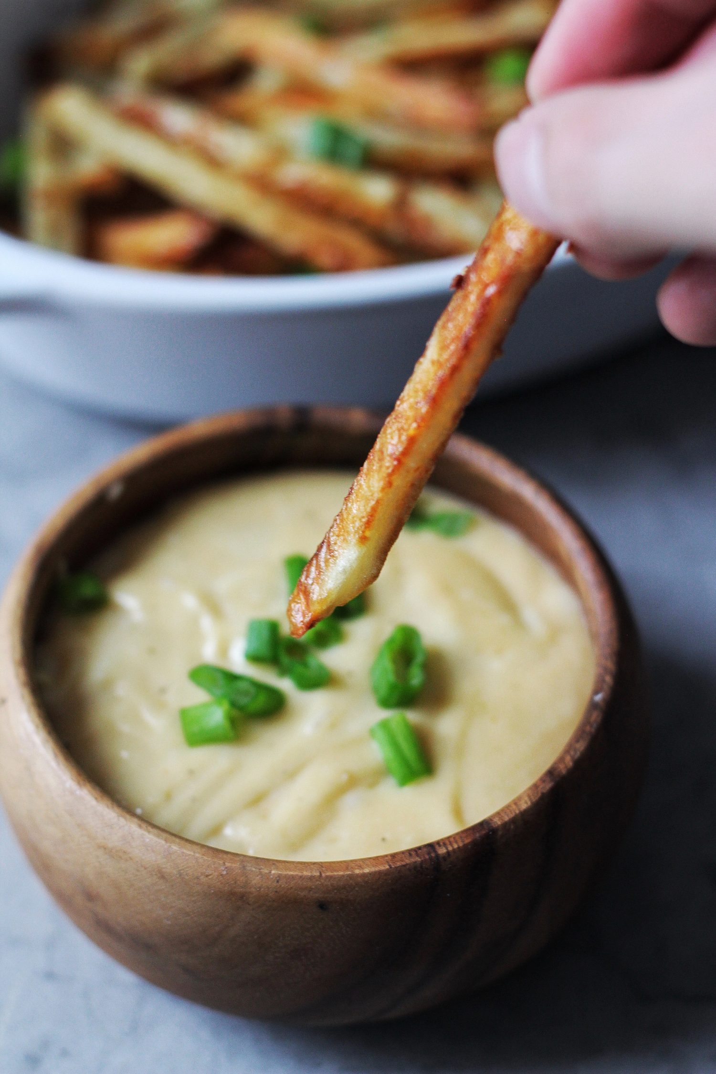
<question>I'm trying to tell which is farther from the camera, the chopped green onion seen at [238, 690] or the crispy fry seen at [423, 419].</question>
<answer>The chopped green onion.</answer>
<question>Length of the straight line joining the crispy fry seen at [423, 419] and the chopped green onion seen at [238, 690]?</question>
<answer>About 57 millimetres.</answer>
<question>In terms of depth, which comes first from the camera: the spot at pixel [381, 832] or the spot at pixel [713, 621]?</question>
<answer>The spot at pixel [381, 832].</answer>
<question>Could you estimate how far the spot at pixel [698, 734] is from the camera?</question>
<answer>About 314 millimetres.</answer>
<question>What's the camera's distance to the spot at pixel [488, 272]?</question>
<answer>About 230 millimetres.</answer>
